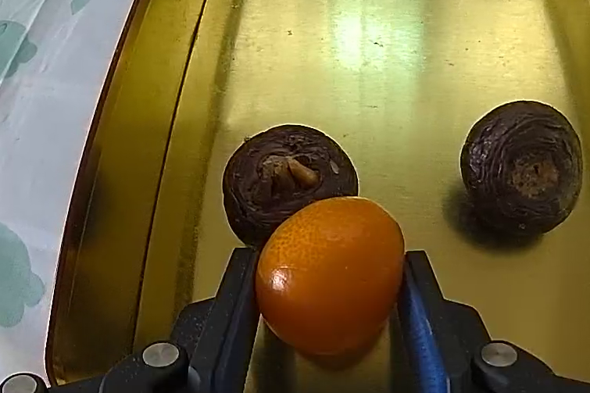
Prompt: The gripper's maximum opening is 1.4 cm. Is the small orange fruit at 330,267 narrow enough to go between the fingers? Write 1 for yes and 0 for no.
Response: 0

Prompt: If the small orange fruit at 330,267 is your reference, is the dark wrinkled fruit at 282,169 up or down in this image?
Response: up

